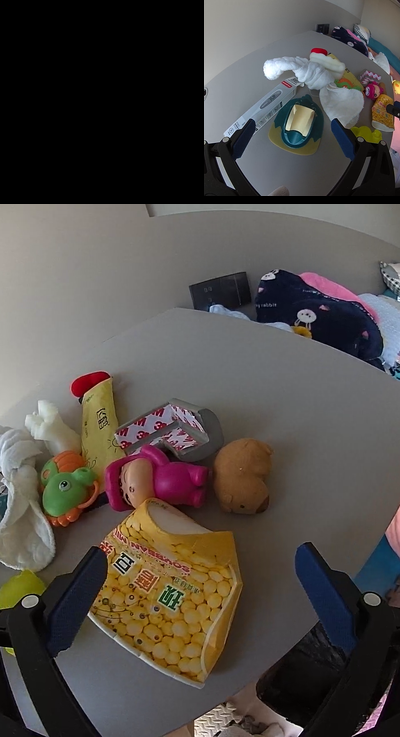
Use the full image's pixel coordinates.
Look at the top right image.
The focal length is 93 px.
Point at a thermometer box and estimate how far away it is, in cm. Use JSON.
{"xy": [266, 105], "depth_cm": 13.0}
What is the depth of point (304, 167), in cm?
10.4
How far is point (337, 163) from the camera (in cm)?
10.5
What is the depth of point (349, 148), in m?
0.061
